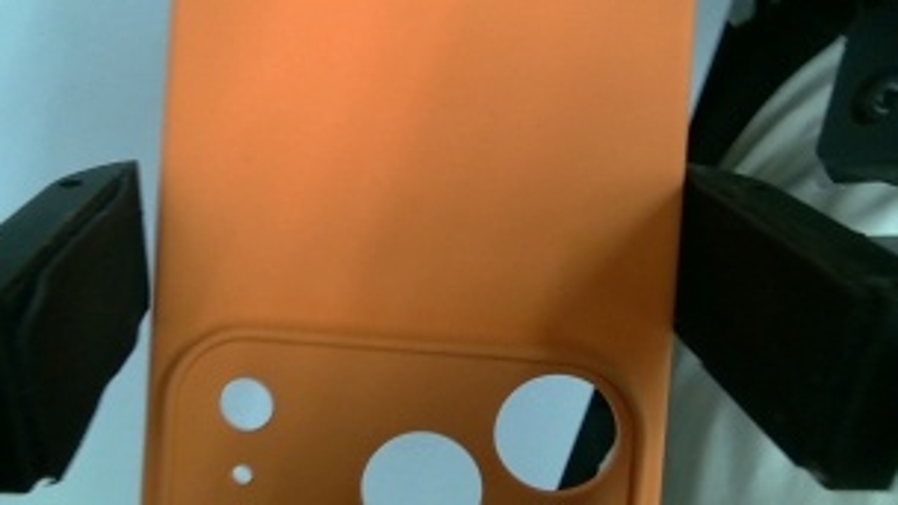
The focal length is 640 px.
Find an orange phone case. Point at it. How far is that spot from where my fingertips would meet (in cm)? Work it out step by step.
Where the fingertips would meet: at (421, 234), depth ≈ 11.2 cm
Orange phone case: at (435, 42), depth ≈ 8.2 cm
Ahead = object depth − fingertip depth = 8.2 − 11.2 = -3.0 cm
Right of the fingertips ≈ -0.1 cm
Down from the fingertips ≈ -2.6 cm
Distance = √(ahead² + right² + down²) = √((-3.0)² + (-0.1)² + (-2.6)²) = 4.0 cm
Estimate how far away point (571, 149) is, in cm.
8.3
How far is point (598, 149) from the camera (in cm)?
8.3
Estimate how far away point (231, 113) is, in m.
0.083
